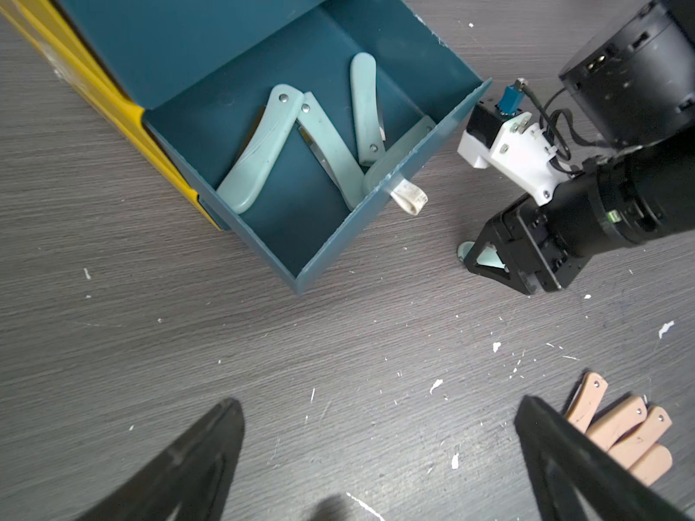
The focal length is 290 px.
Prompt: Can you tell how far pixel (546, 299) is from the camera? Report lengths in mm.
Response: 309

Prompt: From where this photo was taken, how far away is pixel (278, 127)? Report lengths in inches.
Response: 8.3

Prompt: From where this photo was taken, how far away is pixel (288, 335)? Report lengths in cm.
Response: 26.6

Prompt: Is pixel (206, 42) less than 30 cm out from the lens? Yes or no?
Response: Yes.

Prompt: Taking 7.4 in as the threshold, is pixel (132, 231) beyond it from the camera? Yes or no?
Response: Yes.

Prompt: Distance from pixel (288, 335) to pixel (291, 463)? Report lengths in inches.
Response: 3.6

